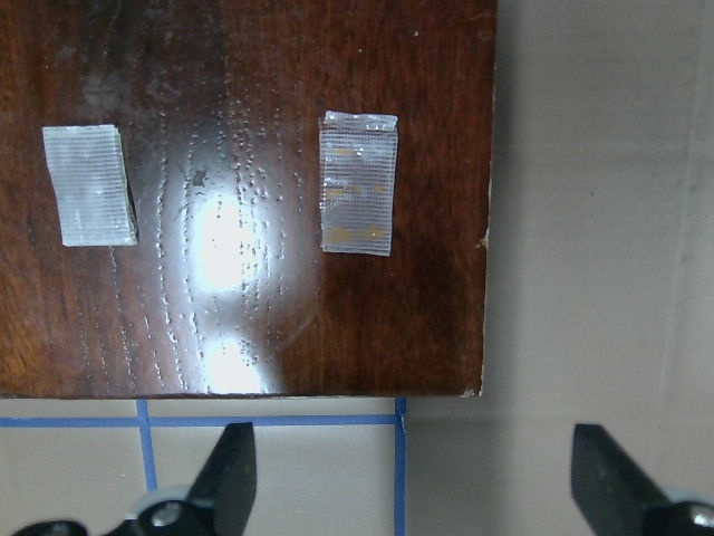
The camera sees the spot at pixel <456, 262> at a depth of 9.2 in.
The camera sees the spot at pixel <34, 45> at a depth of 8.5 in.
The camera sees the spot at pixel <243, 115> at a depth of 8.7 in.
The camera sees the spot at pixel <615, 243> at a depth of 17.1 in.
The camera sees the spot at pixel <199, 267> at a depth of 9.2 in.
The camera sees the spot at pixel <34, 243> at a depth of 9.1 in.
